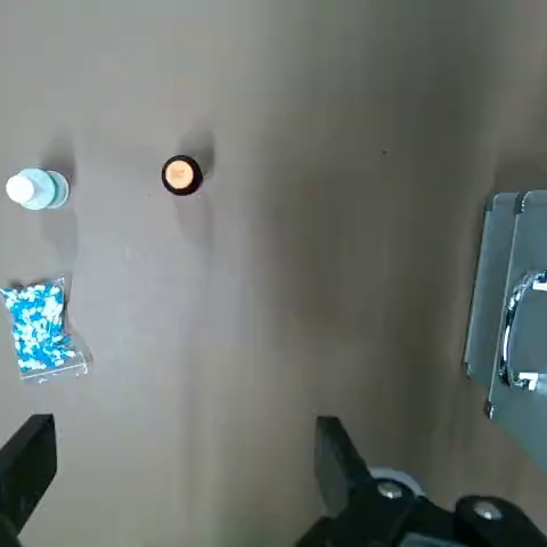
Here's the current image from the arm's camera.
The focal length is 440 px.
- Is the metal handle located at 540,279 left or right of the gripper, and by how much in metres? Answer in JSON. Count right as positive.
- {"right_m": 0.291}
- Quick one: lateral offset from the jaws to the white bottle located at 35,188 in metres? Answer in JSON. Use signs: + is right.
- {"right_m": -0.186}
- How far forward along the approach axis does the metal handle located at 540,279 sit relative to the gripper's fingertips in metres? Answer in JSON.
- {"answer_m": 0.236}
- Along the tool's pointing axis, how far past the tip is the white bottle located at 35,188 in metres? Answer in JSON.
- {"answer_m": 0.330}
